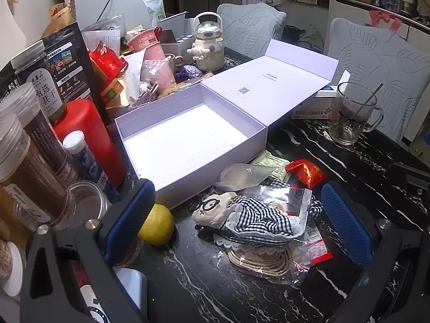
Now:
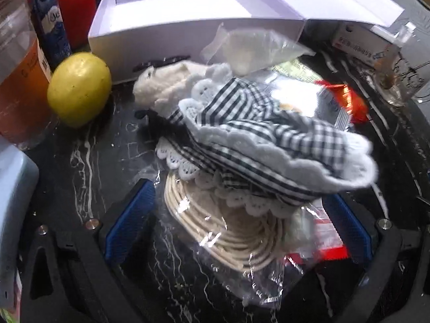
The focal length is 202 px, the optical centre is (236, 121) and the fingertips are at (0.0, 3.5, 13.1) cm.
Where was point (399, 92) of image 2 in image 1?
[351, 132]
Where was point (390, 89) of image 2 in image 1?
[342, 136]
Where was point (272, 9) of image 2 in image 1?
[242, 119]
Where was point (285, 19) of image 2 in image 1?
[255, 134]
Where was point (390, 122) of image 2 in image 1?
[349, 160]
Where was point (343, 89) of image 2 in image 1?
[302, 165]
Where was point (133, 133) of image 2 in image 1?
[196, 237]
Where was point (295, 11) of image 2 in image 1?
[259, 121]
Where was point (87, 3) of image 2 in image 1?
[112, 151]
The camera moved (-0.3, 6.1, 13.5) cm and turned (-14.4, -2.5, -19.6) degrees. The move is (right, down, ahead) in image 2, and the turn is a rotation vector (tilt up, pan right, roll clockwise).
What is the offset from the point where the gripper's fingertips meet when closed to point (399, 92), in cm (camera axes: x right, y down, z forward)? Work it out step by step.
Same point in image 1: (351, 132)
Lens distortion: too large to triangulate
Estimated depth ≈ 22.3 cm
Right of the camera ≈ 23.9 cm
Down from the camera ≈ -4.4 cm
From the fingertips = (right, down, depth) - fingertips = (23.9, -4.4, 22.3) - (0.0, 3.5, 13.1) = (23.9, -7.9, 9.2) cm
Between the fingers? no
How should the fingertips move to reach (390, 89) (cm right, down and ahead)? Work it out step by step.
Same point in image 1: (342, 136)
Lens distortion: too large to triangulate
Estimated depth ≈ 23.3 cm
Right of the camera ≈ 22.9 cm
Down from the camera ≈ -4.9 cm
From the fingertips = (right, down, depth) - fingertips = (22.9, -4.9, 23.3) - (0.0, 3.5, 13.1) = (22.9, -8.4, 10.2) cm
Between the fingers? no
